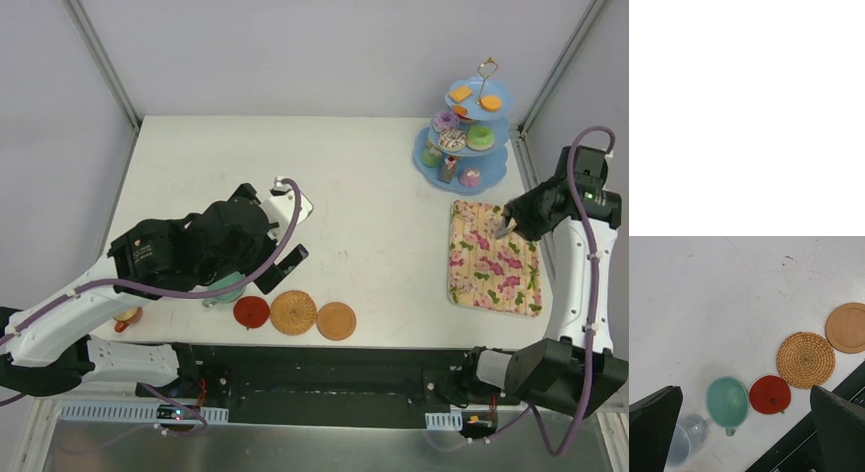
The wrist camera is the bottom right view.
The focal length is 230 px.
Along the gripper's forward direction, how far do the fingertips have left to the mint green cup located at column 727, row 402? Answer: 15.4 centimeters along the approach axis.
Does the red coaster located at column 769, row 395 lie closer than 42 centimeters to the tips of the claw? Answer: Yes
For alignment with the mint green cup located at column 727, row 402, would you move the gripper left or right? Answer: Hmm, left.
